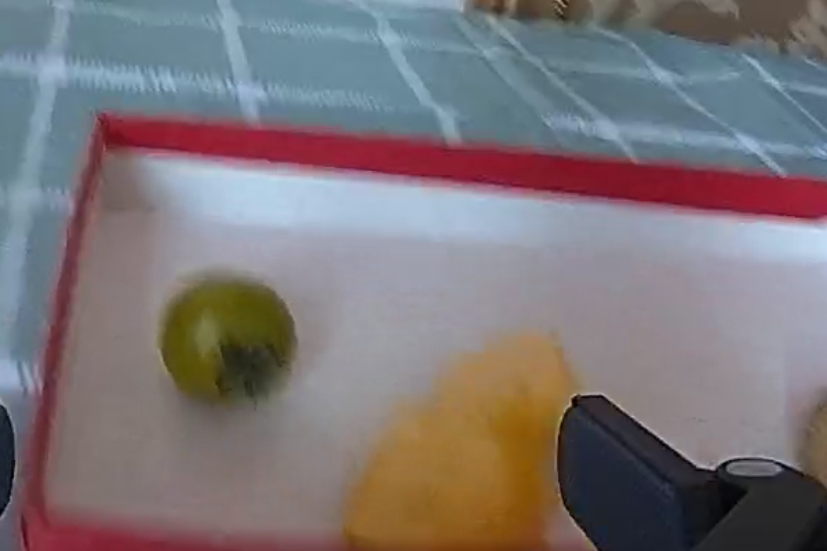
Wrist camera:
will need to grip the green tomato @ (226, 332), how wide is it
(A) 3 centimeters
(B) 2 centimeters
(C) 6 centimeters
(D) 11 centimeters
(A) 3 centimeters
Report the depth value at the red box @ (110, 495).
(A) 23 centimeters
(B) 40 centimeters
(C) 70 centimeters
(A) 23 centimeters
